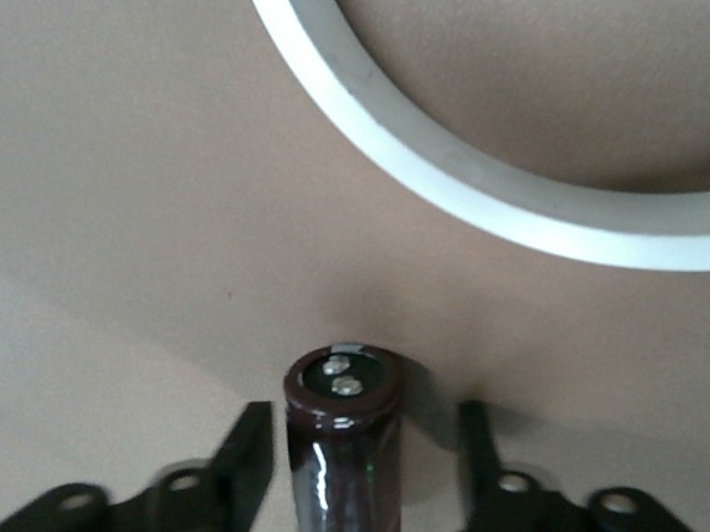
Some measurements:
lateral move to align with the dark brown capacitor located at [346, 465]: 2 mm to the left.
